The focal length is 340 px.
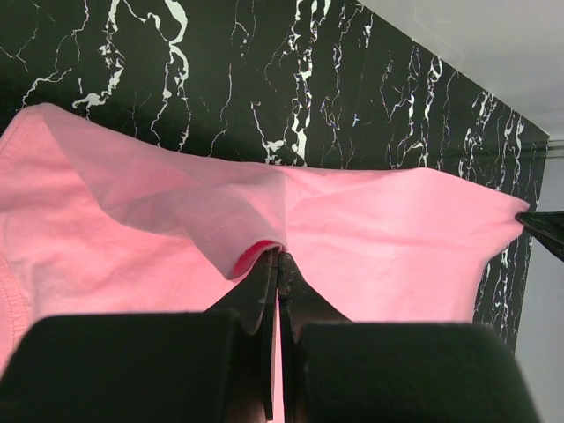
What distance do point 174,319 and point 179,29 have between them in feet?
1.033

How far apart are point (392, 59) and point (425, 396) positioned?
465mm

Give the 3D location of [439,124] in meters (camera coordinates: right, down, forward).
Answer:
(0.221, -0.128, 0.485)

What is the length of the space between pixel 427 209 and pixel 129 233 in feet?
1.231

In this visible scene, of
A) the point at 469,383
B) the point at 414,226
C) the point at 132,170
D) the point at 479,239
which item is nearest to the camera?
the point at 469,383

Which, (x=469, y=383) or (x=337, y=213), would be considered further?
(x=337, y=213)

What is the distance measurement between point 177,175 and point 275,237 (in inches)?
4.79

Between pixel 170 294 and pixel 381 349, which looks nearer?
pixel 381 349

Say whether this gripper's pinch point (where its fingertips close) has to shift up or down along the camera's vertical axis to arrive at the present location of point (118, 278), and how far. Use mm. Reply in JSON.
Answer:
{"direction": "down", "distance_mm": 33}

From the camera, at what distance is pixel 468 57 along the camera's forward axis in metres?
0.463

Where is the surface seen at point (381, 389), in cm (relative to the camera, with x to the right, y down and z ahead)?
(0.9, 1.6, 3.0)

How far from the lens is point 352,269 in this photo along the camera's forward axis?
42.0 centimetres

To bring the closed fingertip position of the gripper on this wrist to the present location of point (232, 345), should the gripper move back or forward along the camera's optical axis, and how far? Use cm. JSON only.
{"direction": "back", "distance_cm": 11.0}

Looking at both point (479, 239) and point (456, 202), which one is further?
point (479, 239)

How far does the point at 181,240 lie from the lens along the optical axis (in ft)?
0.998

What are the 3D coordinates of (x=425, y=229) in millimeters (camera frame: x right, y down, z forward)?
(198, 21, 477)

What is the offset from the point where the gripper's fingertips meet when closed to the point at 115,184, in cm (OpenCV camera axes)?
(-11.7, -4.1, 9.2)

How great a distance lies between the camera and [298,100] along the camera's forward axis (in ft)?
1.173

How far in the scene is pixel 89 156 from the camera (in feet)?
0.789

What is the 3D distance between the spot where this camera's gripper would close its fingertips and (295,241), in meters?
0.219

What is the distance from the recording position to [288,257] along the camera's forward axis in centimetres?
13.4

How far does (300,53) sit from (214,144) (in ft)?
0.450

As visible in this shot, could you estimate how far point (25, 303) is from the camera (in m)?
0.246

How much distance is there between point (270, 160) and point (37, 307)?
22.9cm

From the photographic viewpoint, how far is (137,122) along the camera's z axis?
0.278 m

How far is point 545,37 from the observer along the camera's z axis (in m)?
0.397

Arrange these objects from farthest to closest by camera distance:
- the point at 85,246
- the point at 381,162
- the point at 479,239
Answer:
the point at 479,239 > the point at 381,162 > the point at 85,246
